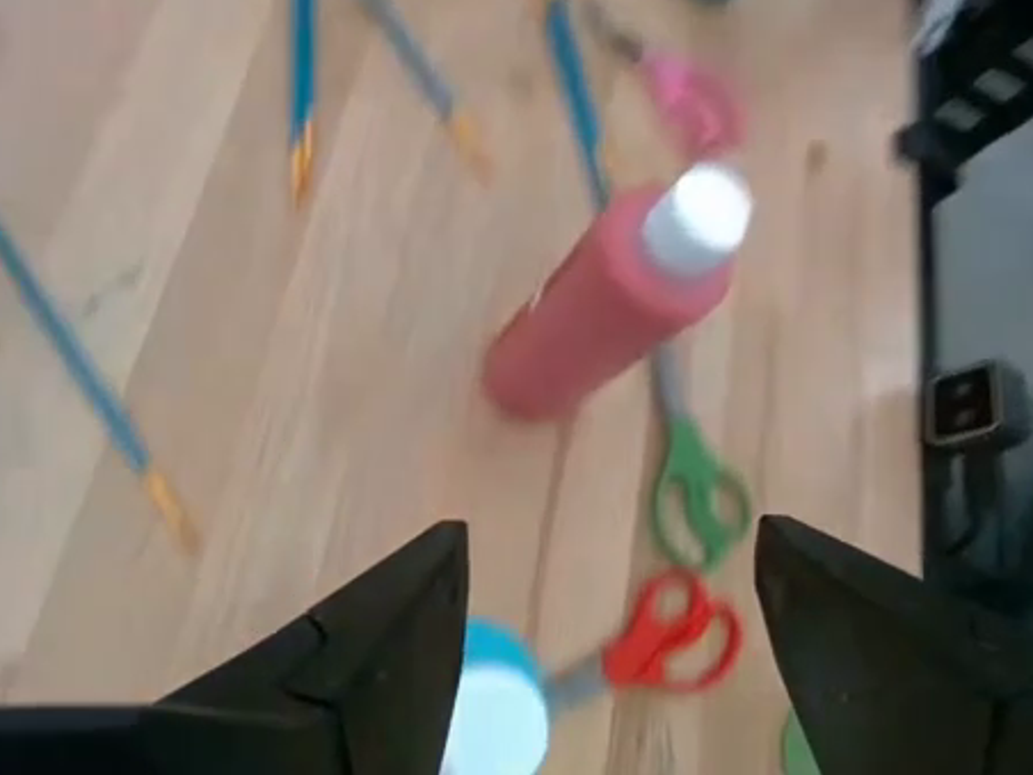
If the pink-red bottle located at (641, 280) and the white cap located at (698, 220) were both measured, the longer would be the pink-red bottle.
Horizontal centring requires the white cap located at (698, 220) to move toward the left.
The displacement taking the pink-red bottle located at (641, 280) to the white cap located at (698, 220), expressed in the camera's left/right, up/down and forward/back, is 1.5 cm to the right, 1.5 cm up and 1.6 cm back.
